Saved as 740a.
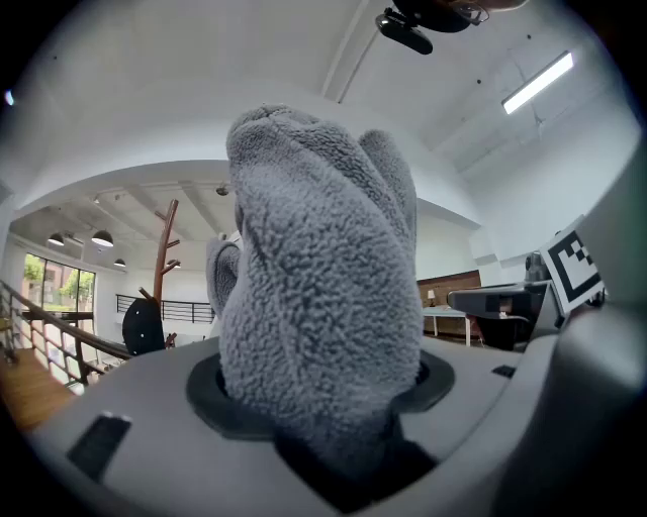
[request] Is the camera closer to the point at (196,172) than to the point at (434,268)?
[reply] Yep.
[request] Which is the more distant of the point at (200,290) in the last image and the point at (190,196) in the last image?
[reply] point at (200,290) in the last image
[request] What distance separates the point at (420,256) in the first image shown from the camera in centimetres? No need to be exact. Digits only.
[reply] 358
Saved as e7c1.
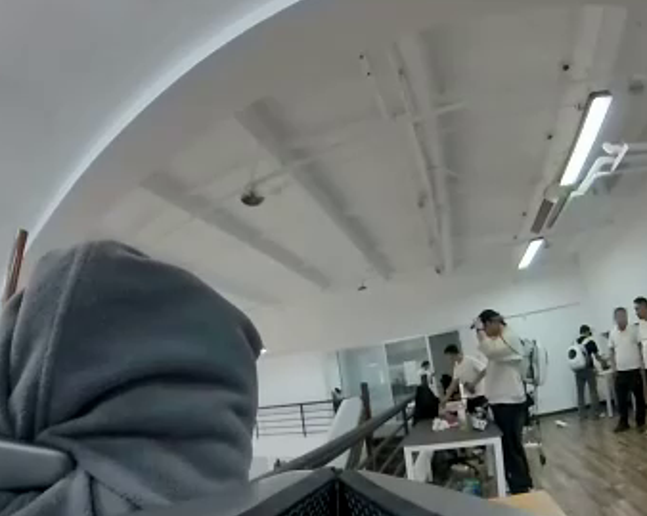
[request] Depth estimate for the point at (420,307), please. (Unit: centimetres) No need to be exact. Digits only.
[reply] 560
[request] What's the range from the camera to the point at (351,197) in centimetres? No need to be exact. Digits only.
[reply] 376
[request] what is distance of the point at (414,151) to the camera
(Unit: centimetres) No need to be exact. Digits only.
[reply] 290
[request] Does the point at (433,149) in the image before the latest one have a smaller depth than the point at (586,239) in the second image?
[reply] Yep.
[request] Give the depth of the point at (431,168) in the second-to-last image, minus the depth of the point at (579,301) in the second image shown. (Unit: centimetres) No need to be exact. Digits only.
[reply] -267
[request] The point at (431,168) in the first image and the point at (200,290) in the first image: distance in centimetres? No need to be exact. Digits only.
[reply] 741
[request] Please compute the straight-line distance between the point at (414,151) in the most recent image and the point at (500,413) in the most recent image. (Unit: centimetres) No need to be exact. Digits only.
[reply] 258
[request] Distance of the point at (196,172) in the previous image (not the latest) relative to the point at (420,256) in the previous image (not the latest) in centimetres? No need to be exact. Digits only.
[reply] 443
